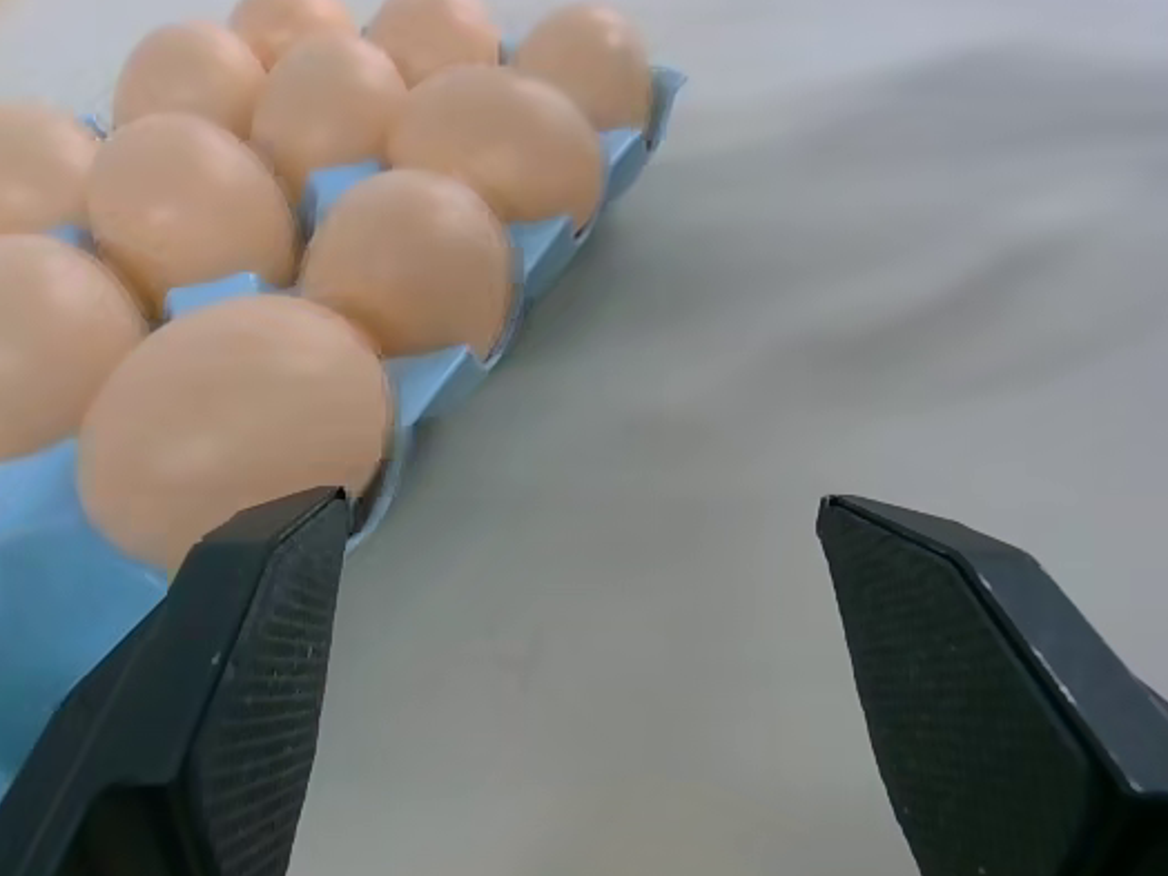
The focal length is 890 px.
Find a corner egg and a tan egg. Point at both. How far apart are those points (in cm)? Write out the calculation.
Corner egg: at (190, 206), depth ≈ 17.6 cm
Tan egg: at (248, 404), depth ≈ 13.3 cm
Difference across the image ≈ 5.0 cm
Depth difference = 17.6 - 13.3 = 4.3 cm
Total distance = √(difference across the image² + depth difference²) = √(5.0² + 4.3²) = 6.6 cm
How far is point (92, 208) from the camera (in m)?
0.182
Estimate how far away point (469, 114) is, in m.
0.191
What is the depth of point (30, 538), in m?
0.139
